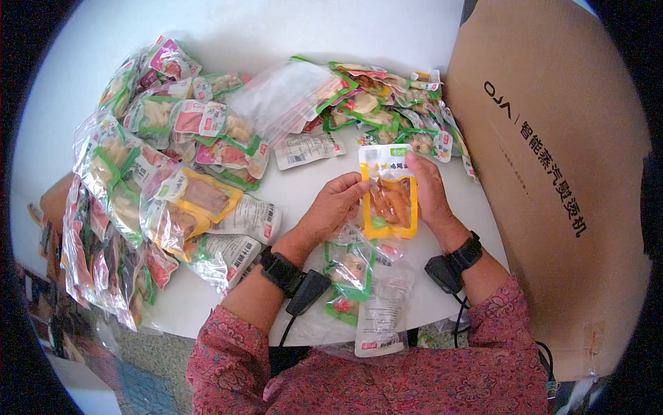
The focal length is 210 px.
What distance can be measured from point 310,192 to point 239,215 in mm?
143

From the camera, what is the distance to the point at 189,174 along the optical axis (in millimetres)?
280

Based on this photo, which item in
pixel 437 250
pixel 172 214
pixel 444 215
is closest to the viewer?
pixel 172 214

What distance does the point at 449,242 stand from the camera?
289 mm

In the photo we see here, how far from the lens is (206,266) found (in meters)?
0.268

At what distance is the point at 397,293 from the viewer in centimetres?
29.0

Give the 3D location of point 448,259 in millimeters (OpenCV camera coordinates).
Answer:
(176, 81, 287)

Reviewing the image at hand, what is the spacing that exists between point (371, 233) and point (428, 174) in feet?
0.404

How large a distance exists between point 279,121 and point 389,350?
1.440 feet

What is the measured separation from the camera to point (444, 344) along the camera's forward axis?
85.5 cm

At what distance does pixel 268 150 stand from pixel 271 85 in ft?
0.449

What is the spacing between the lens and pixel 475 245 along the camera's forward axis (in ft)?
0.897

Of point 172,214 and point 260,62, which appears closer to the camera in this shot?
point 172,214

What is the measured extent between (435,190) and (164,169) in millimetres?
430

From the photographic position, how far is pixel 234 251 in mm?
264

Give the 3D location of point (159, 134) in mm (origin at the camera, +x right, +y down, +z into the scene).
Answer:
(-342, -142, 290)

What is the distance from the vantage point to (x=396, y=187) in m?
0.300

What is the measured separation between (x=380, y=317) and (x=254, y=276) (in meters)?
0.179

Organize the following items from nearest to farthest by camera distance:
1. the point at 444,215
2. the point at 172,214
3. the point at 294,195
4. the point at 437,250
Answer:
1. the point at 172,214
2. the point at 444,215
3. the point at 437,250
4. the point at 294,195

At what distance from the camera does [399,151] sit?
0.967ft

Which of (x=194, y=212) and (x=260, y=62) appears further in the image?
(x=260, y=62)

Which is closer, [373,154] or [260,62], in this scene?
[373,154]

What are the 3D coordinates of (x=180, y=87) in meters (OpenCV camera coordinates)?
(-0.321, -0.250, 0.301)
